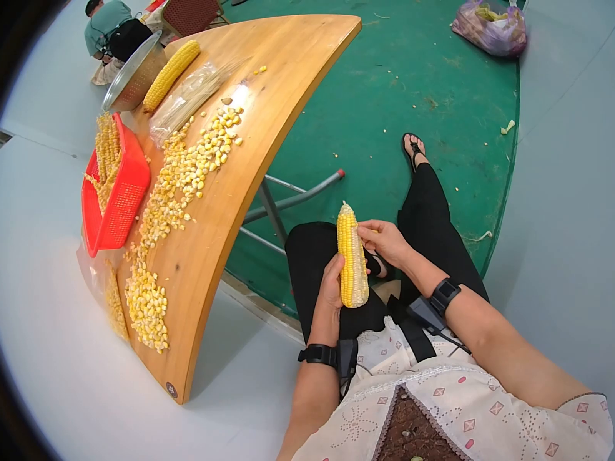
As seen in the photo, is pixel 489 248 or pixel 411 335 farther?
pixel 489 248

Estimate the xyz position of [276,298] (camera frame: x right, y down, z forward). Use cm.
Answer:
(-14.4, 30.3, 103.6)

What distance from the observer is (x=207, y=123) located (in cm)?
33.6

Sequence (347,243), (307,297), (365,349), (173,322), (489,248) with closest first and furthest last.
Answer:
1. (173,322)
2. (365,349)
3. (347,243)
4. (307,297)
5. (489,248)

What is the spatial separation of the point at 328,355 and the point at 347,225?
0.239 m

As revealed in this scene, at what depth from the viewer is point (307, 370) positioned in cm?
35.7

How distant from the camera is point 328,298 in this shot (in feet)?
1.403

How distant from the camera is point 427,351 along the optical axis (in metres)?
0.285

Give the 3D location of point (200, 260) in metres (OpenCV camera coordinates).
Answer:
(-0.149, 0.040, 0.303)

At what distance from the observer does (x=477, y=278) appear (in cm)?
41.9

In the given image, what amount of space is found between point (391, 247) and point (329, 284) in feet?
0.427

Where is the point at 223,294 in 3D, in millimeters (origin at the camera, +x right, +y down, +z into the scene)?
(-341, 249, 882)

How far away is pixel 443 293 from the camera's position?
1.061 ft

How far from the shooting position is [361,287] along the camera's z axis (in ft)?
1.414

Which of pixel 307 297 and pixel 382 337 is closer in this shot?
pixel 382 337

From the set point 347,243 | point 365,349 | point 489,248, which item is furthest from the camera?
point 489,248

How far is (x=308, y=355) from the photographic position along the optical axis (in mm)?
378

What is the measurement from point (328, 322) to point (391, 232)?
0.669 feet

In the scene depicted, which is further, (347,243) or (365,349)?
(347,243)

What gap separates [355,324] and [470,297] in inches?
9.55

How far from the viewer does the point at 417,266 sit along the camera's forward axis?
1.219ft

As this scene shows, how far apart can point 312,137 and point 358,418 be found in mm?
1088

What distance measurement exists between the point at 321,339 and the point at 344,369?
0.071 meters
